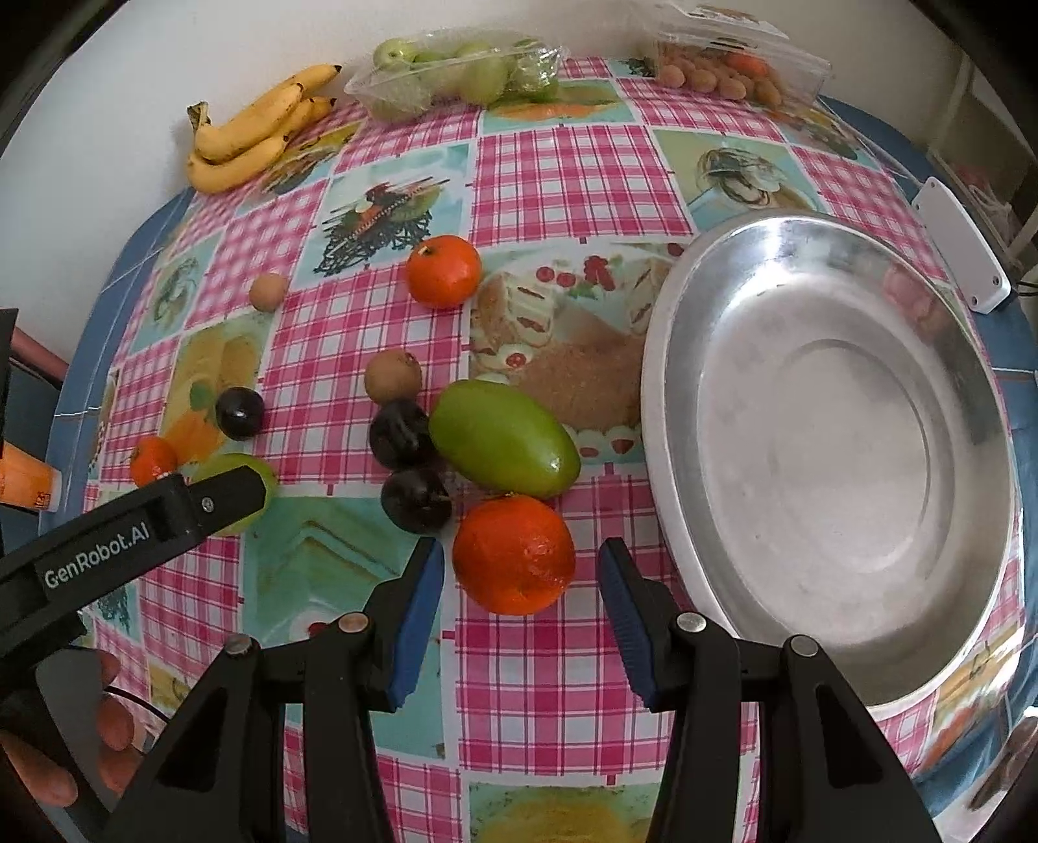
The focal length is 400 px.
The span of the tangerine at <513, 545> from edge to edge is 0.038 m.
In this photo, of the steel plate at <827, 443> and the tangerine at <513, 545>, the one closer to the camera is the tangerine.
